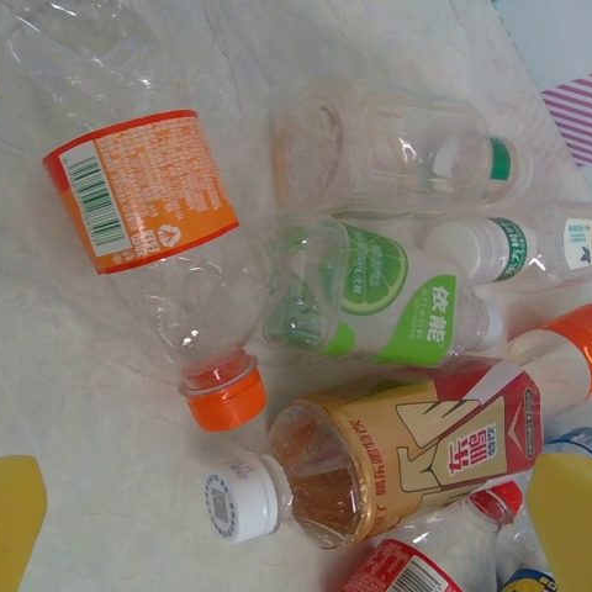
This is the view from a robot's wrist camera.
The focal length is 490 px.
If you edit the photo so the gold-and-red labelled bottle @ (435, 445) and the orange-labelled bottle @ (147, 197) trade places, would the gold-and-red labelled bottle @ (435, 445) then be on the right or left of the orange-labelled bottle @ (147, 197)? Answer: left
First claim: the gold-and-red labelled bottle @ (435, 445) is closer to the camera than the orange-labelled bottle @ (147, 197). Second claim: the orange-labelled bottle @ (147, 197) is closer to the camera than the gold-and-red labelled bottle @ (435, 445). Which should be rejected, the first claim or the second claim? Answer: the first claim
If this photo were turned upside down, would the orange-labelled bottle @ (147, 197) show up to the right or left of the green-labelled bottle @ (386, 294)? Answer: right
Measuring the gap starting at the gripper and ending at the gold-and-red labelled bottle @ (435, 445), which direction would the ruler point, from the camera's view, left or right? Answer: right
Suppose someone pokes the green-labelled bottle @ (386, 294) so it slides left in the picture; does it go toward the centre or away from the centre of the frame? Answer: toward the centre
Would the gold-and-red labelled bottle @ (435, 445) have a smaller row number than the orange-labelled bottle @ (147, 197) in an image array where row 0 is the top? Answer: no
